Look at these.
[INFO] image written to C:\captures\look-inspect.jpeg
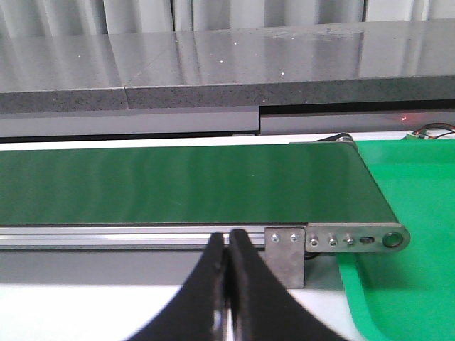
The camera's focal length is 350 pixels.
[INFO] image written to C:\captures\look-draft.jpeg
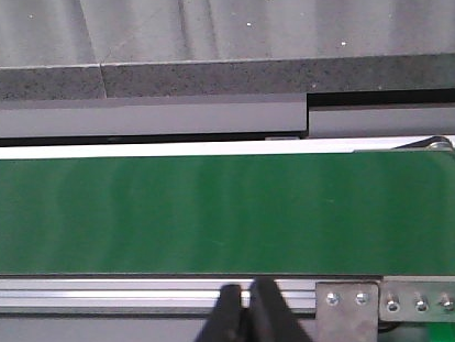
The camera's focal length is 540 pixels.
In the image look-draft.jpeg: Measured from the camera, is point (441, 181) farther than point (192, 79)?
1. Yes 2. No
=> 2
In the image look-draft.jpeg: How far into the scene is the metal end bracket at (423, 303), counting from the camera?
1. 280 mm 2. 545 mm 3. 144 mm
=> 1
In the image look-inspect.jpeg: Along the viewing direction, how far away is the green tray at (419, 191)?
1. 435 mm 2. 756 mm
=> 1
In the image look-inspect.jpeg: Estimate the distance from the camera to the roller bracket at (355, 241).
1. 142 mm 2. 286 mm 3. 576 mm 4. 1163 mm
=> 2
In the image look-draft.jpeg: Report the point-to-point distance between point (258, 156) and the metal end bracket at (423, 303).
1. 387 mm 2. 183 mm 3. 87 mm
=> 2
